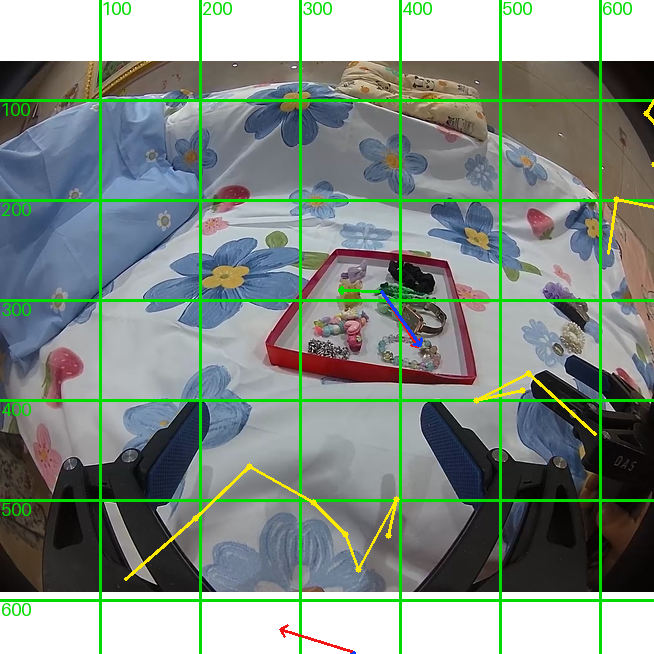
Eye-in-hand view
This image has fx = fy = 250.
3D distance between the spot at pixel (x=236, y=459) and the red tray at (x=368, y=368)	0.134 meters
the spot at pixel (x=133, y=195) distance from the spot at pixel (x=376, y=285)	0.585 meters
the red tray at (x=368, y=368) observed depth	0.218 meters
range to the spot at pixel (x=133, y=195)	0.421 meters
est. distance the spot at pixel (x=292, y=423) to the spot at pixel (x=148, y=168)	0.793 meters
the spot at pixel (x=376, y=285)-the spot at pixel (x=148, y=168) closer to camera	The spot at pixel (x=376, y=285)
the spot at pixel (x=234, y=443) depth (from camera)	0.140 meters
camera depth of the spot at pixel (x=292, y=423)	0.154 meters
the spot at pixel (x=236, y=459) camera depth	0.134 meters
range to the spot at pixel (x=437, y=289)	0.369 meters
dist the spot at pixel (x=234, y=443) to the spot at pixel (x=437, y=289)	0.363 meters
